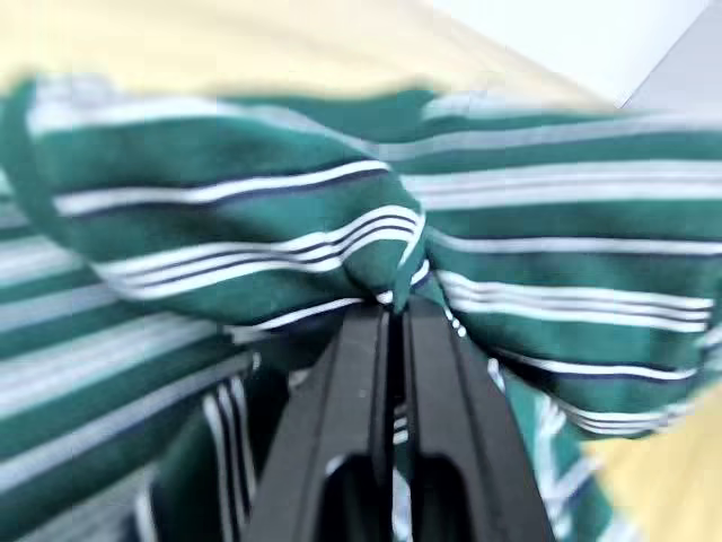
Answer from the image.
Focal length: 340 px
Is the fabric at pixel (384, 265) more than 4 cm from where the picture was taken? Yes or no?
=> Yes.
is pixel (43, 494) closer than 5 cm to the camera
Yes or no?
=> No.
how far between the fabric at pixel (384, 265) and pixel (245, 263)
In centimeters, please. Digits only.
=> 3.3
